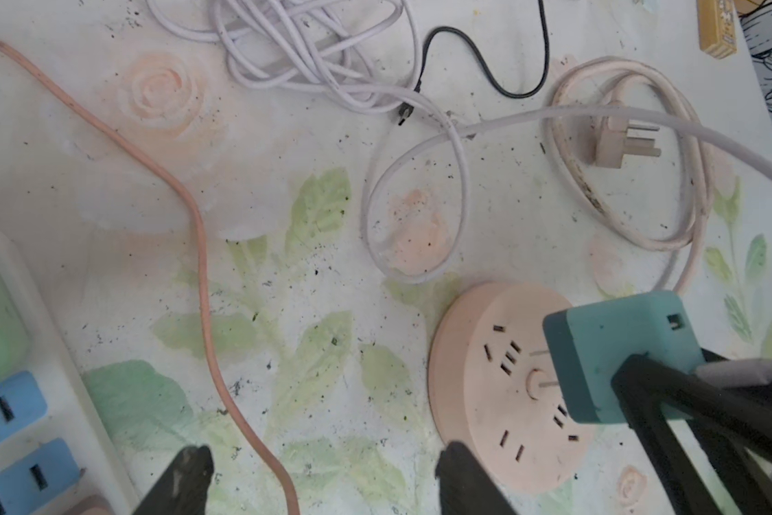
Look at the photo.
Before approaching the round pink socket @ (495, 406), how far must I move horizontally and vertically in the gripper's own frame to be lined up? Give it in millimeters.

The alignment correction needed for the round pink socket @ (495, 406) in the end effector's frame is 88 mm to the right and 100 mm down.

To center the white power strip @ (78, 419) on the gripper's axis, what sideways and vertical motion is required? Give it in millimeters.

To center the white power strip @ (78, 419) on the tool axis, the gripper moves 83 mm to the left and 44 mm down.

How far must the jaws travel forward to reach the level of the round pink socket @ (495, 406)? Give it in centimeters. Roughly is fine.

11 cm forward.

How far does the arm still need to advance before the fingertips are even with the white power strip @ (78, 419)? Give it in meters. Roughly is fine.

I'd say 0.05 m.

